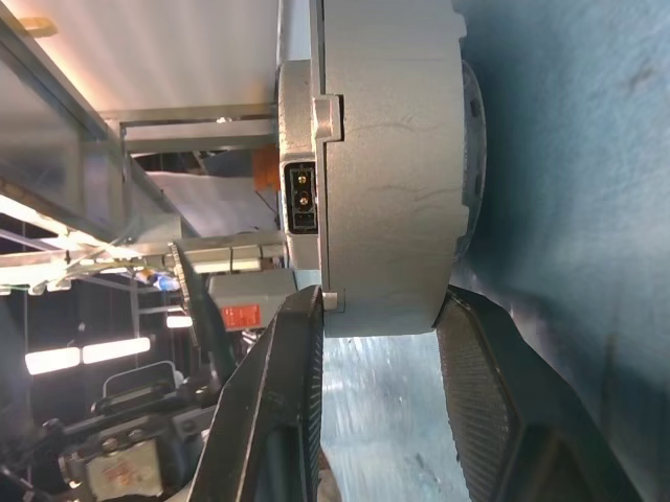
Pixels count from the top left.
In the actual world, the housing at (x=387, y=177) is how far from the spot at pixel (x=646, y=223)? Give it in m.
Around 0.042 metres.

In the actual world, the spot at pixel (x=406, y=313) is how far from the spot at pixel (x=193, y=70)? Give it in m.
Around 0.933 metres.

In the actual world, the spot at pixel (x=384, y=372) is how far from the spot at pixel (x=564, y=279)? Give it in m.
Around 0.156 metres.

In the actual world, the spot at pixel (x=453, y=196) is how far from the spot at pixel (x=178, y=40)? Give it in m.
Around 0.882 metres.

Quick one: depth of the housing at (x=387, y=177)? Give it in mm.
Around 75 millimetres.

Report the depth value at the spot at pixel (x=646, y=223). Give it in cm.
Around 6.5 centimetres.

